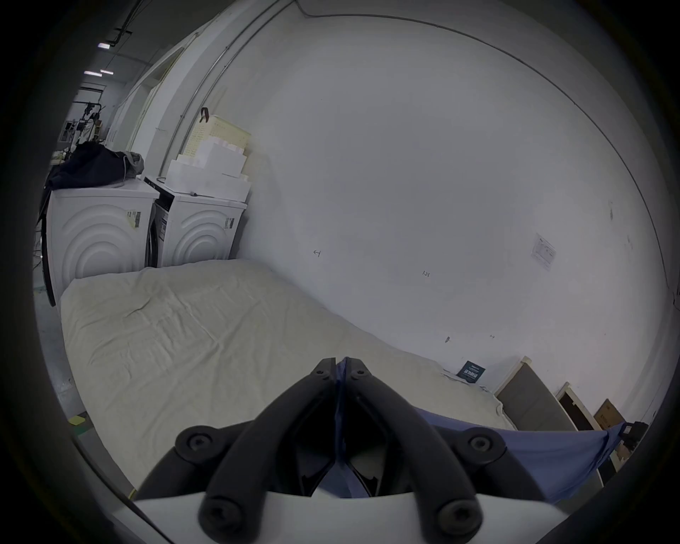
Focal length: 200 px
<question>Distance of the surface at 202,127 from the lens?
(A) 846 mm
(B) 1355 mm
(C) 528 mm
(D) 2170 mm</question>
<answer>(A) 846 mm</answer>
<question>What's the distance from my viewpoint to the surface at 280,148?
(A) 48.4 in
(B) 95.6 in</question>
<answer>(A) 48.4 in</answer>
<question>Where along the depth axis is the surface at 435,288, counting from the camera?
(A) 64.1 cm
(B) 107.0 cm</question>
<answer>(B) 107.0 cm</answer>
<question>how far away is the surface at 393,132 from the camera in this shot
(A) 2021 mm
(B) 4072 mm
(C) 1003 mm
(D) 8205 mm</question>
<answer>(C) 1003 mm</answer>
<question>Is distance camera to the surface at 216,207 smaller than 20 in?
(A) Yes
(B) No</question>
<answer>(B) No</answer>
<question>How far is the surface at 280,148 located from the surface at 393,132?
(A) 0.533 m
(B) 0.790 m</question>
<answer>(B) 0.790 m</answer>
